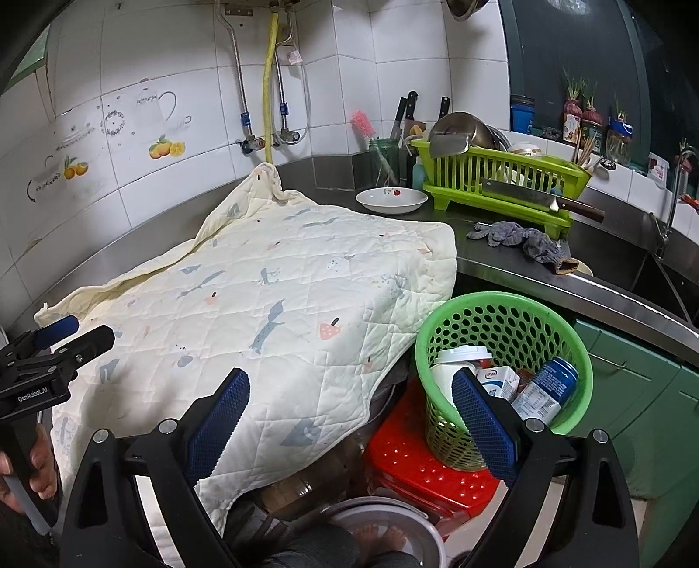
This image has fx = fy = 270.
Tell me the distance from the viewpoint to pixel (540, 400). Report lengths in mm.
268 mm
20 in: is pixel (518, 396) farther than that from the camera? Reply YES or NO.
NO
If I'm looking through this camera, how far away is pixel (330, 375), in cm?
30.4 cm
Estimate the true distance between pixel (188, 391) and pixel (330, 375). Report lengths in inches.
6.7 in
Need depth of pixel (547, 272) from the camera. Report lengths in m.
0.388 m
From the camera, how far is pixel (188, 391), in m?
0.254 m
